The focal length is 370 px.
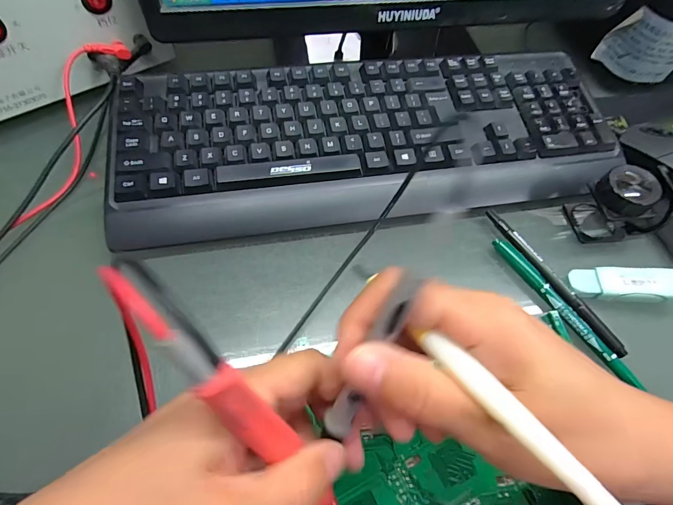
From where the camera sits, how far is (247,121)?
1.011 feet

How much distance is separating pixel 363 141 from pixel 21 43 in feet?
0.923

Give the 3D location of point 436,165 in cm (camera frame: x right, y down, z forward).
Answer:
(8.3, -7.3, 31.3)

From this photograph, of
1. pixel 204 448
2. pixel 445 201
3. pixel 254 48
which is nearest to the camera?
pixel 204 448

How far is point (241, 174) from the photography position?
28.7 centimetres

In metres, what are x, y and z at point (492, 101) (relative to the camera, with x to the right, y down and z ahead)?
(0.144, -0.139, 0.345)

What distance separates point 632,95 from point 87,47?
1.808ft

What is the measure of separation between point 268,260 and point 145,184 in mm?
106

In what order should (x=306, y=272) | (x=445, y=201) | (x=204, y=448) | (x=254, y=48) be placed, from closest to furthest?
(x=204, y=448)
(x=306, y=272)
(x=445, y=201)
(x=254, y=48)

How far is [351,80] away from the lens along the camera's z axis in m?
0.337

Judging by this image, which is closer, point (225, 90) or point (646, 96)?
point (225, 90)

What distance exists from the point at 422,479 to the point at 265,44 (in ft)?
1.394

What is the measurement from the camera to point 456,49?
44.1cm

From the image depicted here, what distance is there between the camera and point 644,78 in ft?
1.340

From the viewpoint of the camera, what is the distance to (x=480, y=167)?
1.052ft

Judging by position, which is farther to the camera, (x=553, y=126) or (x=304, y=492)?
(x=553, y=126)

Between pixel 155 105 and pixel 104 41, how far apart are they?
0.088 meters

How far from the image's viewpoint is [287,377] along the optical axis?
0.152 metres

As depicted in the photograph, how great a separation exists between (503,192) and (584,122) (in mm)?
111

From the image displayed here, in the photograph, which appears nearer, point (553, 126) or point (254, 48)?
point (553, 126)

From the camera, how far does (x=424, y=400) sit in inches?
5.06

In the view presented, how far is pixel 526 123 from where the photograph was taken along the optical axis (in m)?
0.339

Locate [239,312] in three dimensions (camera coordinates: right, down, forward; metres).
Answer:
(-0.069, 0.043, 0.264)
